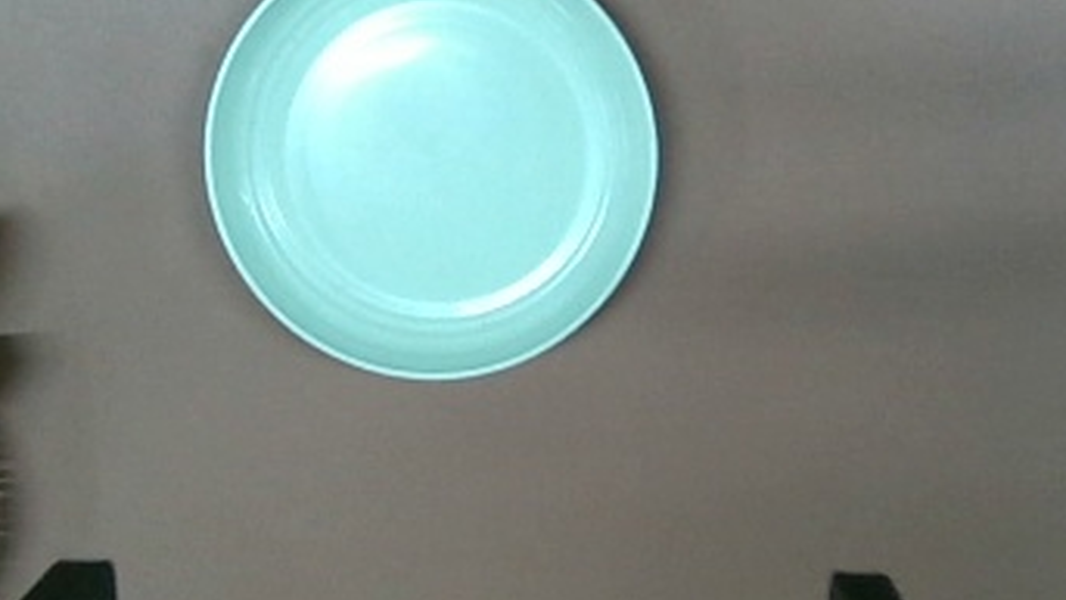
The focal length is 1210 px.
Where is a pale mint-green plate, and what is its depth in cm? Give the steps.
Location: (433, 132)
Endpoints: (206, 155), (657, 155)
Span in pixels = 657 - 206 = 451 px
Actual span ~ 19.9 cm
Depth = focal length * actual span / span in pixels = 1210 * 19.9 / 451 = 53.4 cm
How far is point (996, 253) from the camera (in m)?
0.558
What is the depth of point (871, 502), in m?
0.576
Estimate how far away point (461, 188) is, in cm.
55.1
